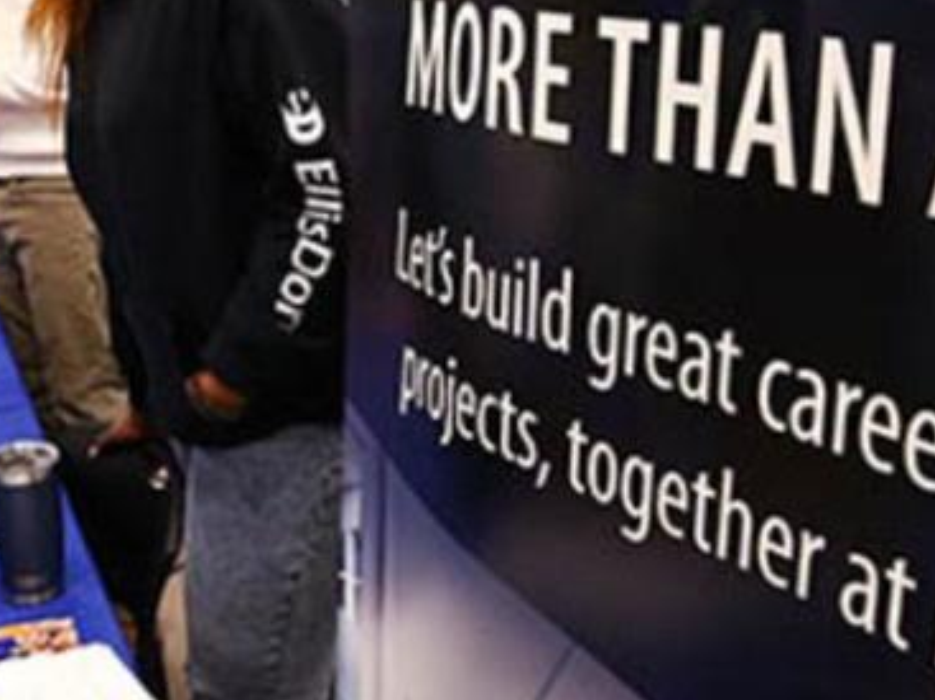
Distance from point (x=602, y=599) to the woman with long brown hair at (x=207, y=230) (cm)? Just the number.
96.4
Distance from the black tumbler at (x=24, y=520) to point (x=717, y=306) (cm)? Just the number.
108.9
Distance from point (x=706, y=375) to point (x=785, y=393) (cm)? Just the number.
6.1
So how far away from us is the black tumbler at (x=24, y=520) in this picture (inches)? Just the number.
80.9
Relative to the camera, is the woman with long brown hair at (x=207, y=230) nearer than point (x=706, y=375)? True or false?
False.
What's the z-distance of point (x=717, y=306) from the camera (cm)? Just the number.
113.1
